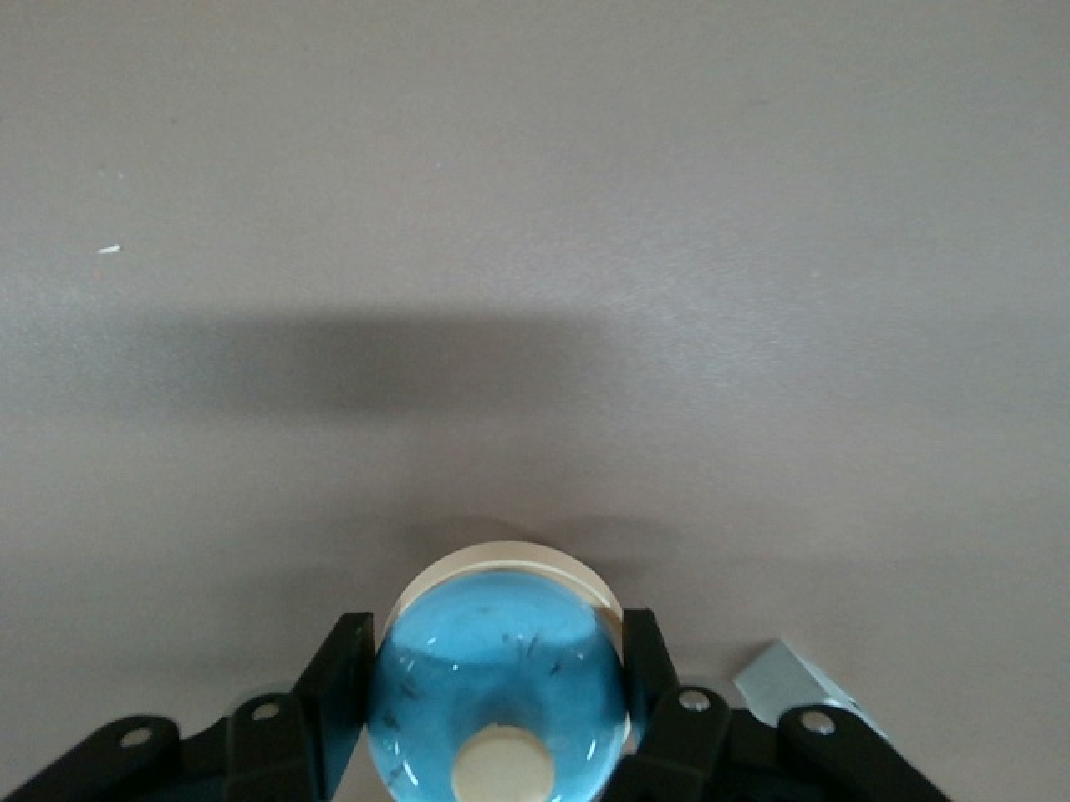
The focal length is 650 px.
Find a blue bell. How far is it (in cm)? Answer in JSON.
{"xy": [499, 685], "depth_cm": 12.5}
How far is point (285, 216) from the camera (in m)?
0.18
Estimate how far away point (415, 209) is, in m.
0.18
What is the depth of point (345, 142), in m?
0.18
